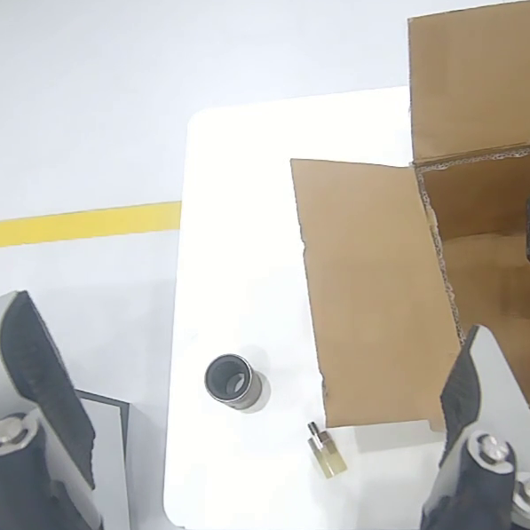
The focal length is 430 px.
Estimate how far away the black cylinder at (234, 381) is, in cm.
43.9
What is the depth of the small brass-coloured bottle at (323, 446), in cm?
46.7
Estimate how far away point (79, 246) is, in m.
1.32
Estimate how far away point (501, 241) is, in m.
0.53
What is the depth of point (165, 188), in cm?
136.2
